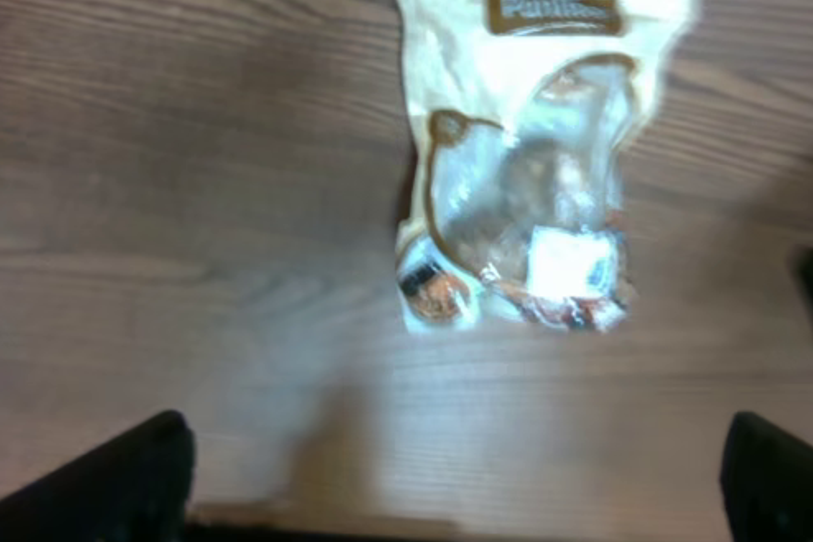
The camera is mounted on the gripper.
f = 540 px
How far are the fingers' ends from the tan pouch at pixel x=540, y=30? Around 24.1 cm to the tan pouch at pixel x=540, y=30.
